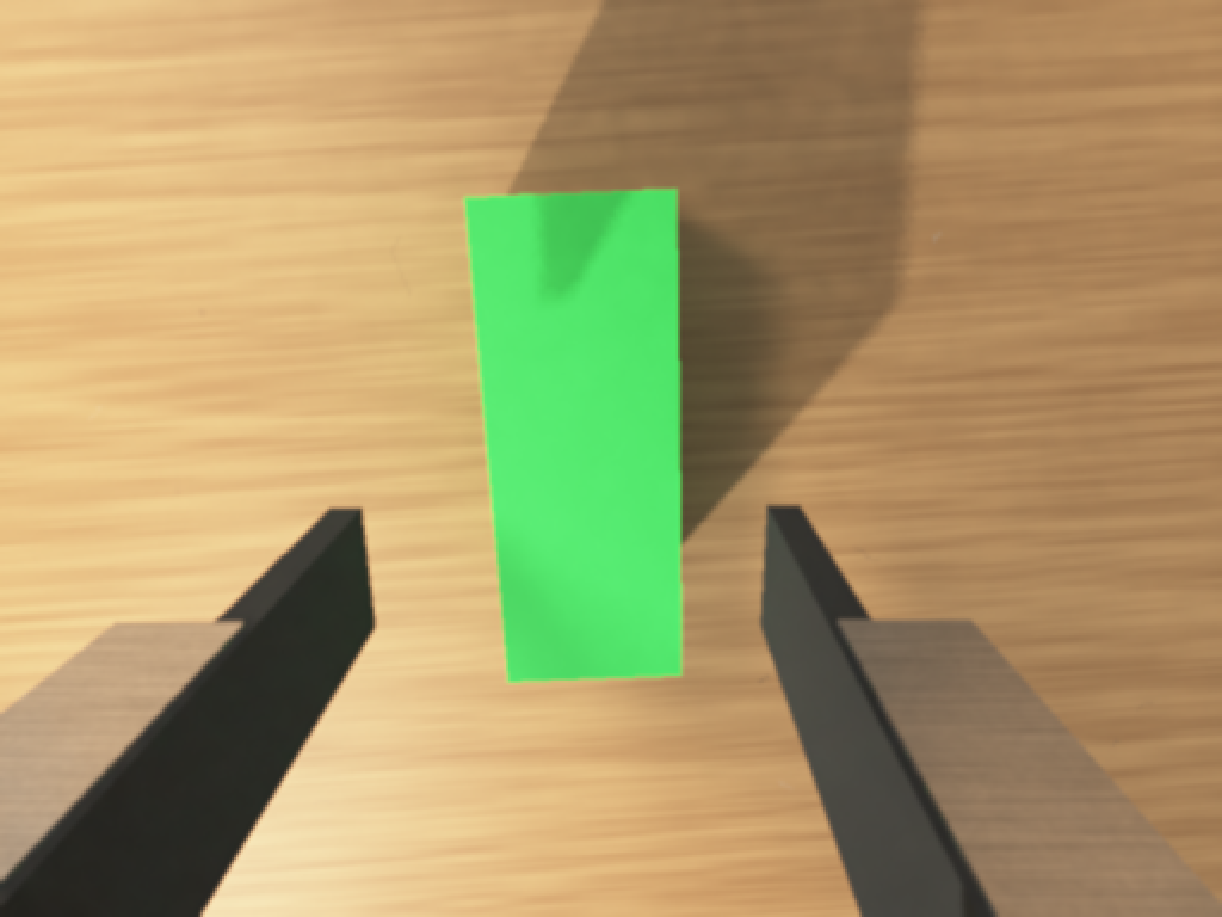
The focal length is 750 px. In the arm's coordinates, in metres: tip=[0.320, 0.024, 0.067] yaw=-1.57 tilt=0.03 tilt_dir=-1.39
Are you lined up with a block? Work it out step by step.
Block: pixel (581, 428)
Spot straight below the gripper: (572, 499)
Error right in the picture ≈ 0.002 m
Error up in the picture ≈ 0.016 m
Picture right, in the arm's axes = (cos(yaw), sin(yaw)) = (cos(-1.57), sin(-1.57)) = (0.001, -1.000)
Picture up, in the arm's axes = (-sin(yaw), cos(yaw)) = (1.000, 0.001)
Move = error right × picture right + error up × picture up = 0.002 × (0.001, -1.000) + 0.016 × (1.000, 0.001) = (0.016, -0.002) m
New position = tip + move = (0.320, 0.024) + (0.016, -0.002) = (0.336, 0.022) m
Distance to move = √(0.016² + (-0.002)²) = 0.016 m
Lined up (within 0.02 m)? 0.016 < 0.02, so yes
